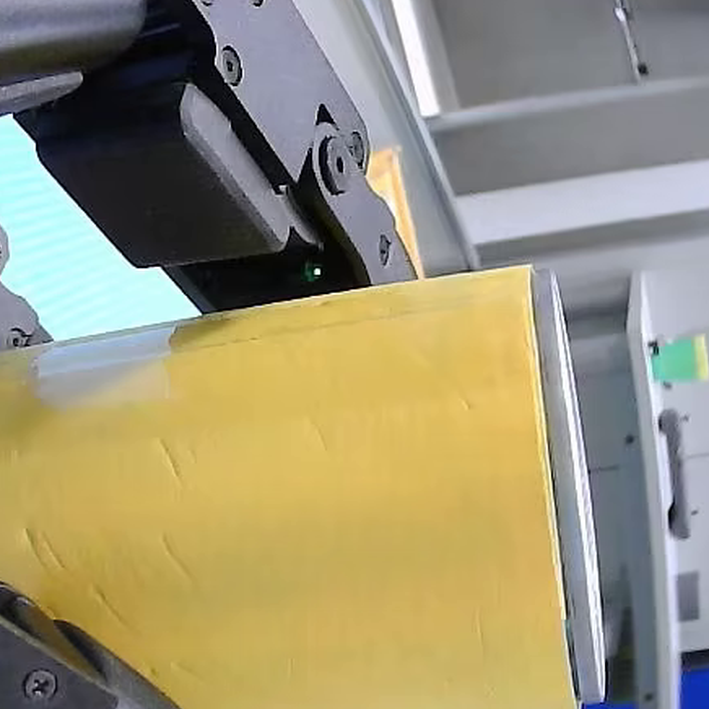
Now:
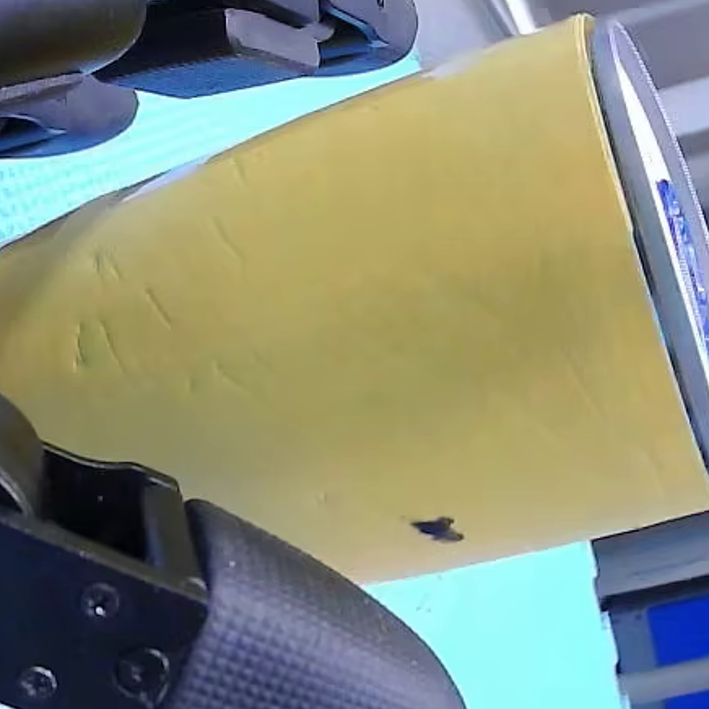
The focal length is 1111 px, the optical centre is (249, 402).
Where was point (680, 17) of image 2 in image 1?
[588, 111]
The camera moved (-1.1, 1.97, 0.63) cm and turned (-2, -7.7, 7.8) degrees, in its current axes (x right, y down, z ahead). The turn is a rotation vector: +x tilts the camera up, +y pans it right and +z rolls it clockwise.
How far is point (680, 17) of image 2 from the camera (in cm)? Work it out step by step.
Match in image 1: (588, 111)
Lens distortion: too large to triangulate
Estimated depth: about 225.8 cm
